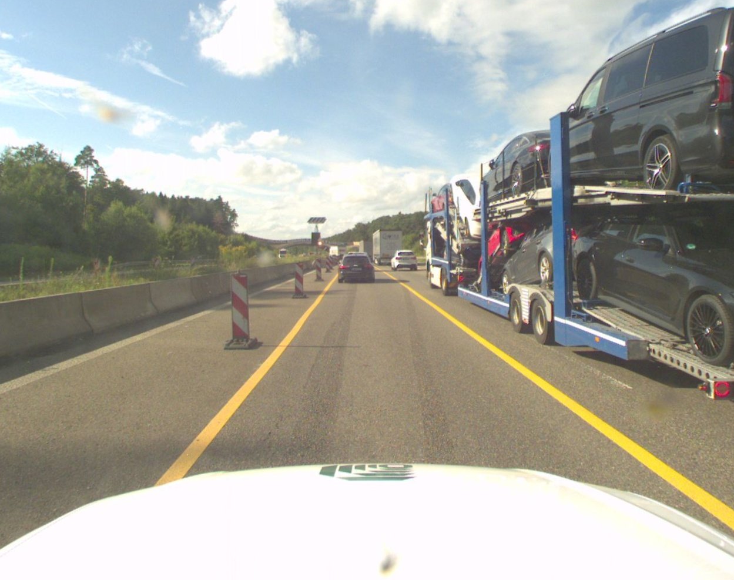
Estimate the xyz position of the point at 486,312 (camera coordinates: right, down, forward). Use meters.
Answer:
(2.96, 0.52, 14.26)

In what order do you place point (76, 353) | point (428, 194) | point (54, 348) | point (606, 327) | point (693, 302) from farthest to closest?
point (428, 194)
point (54, 348)
point (76, 353)
point (606, 327)
point (693, 302)

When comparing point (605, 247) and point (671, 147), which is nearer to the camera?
point (671, 147)

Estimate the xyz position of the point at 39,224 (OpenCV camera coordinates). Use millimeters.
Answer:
(-39605, -7921, 68083)

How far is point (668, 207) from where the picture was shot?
21.9 feet

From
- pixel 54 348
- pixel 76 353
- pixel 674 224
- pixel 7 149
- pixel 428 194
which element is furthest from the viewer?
pixel 7 149

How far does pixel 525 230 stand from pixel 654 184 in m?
5.64

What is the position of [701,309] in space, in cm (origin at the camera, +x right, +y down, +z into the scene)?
(325, 17, 560)

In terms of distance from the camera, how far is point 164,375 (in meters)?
7.21

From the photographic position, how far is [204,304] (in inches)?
681

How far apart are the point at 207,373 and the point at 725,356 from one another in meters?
5.68

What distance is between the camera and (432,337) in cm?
1037

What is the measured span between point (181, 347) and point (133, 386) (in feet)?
8.83

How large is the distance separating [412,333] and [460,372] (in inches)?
138

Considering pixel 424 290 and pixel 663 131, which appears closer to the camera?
pixel 663 131

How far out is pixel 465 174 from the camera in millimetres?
18643

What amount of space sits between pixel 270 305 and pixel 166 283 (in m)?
2.98

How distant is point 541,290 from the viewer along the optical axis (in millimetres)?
9428

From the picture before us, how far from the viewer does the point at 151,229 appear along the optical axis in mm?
73175

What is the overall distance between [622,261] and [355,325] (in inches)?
223

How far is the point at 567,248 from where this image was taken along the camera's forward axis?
8062 millimetres

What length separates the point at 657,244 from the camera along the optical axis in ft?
20.2

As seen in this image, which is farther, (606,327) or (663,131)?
(606,327)
